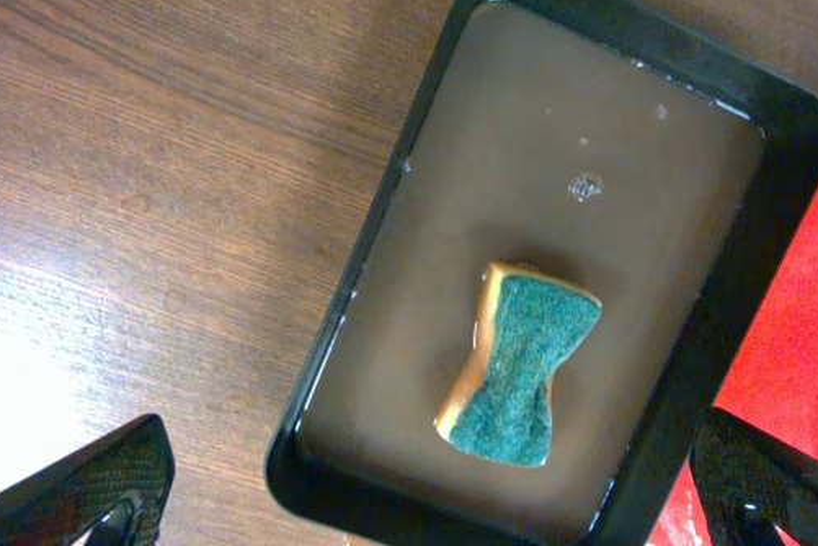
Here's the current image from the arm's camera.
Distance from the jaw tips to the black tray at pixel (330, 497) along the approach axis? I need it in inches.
4.4 inches.
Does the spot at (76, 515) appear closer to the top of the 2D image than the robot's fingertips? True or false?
False.
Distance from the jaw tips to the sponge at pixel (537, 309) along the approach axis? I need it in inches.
5.6 inches.
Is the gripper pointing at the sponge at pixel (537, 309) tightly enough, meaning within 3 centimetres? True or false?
False.
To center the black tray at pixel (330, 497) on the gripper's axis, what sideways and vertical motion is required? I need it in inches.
2.0 inches to the left and 6.1 inches down.
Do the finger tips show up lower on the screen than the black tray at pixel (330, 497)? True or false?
False.
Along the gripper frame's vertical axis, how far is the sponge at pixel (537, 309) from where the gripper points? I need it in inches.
2.4 inches down.
